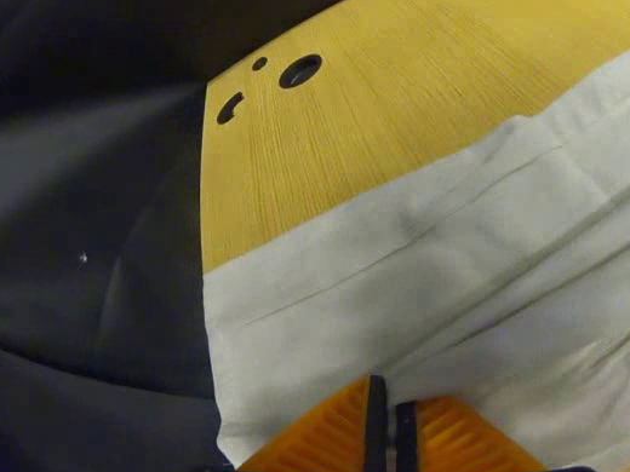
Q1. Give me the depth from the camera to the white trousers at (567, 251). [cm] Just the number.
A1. 14.9

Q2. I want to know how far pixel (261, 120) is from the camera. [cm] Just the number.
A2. 36.1

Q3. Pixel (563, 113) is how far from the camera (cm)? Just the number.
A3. 18.2

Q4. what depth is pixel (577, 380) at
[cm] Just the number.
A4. 12.3

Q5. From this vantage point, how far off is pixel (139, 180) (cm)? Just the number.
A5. 49.1

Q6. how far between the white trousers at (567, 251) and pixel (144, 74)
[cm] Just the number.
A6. 48.6

